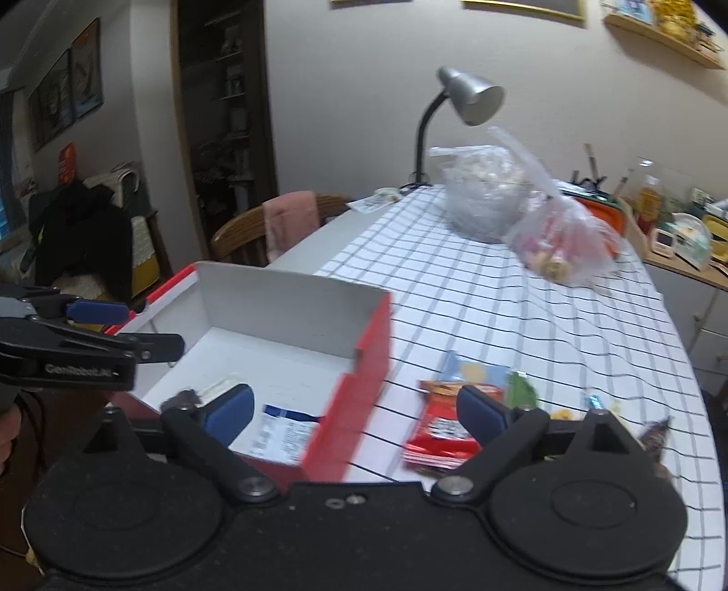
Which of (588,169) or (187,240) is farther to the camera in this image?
(187,240)

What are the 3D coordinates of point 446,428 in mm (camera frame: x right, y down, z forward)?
(82, 111, 295)

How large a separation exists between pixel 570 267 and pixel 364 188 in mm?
827

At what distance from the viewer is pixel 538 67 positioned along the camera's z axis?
2.345 ft

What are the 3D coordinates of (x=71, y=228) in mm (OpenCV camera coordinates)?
(-1384, -390, 1164)

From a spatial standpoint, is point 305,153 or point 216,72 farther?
point 216,72

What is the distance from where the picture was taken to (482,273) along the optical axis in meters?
0.59

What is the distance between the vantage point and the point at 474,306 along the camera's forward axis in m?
0.51

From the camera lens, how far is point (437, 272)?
0.60 meters

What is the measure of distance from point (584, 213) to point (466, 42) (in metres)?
0.71

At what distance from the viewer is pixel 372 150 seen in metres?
1.09

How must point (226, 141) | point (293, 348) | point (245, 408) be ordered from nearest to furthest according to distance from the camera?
1. point (245, 408)
2. point (293, 348)
3. point (226, 141)

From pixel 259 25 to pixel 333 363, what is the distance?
287.6 cm

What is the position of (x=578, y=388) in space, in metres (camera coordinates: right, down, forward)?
(0.277, 0.099, 0.352)

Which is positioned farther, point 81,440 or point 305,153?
point 305,153

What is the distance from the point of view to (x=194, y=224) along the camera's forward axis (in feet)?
6.80

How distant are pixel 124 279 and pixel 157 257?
0.34 meters

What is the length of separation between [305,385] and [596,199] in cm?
64.2

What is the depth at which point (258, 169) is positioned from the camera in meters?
2.64

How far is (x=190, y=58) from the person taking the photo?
2.24 meters

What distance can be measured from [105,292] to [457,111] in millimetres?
1783

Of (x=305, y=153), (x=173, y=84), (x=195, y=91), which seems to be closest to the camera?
(x=305, y=153)

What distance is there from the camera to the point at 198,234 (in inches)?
84.09
